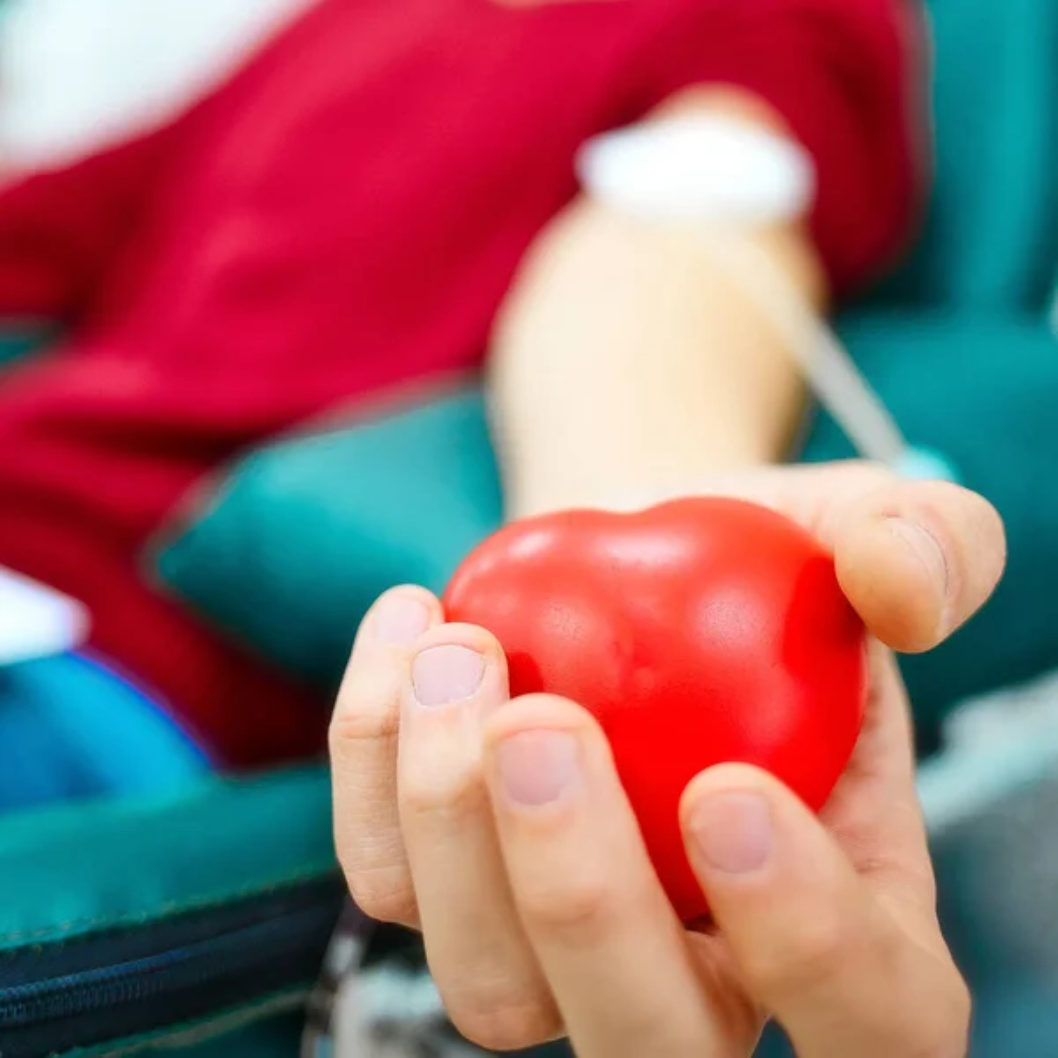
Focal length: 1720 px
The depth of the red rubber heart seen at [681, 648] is 26.5 centimetres.
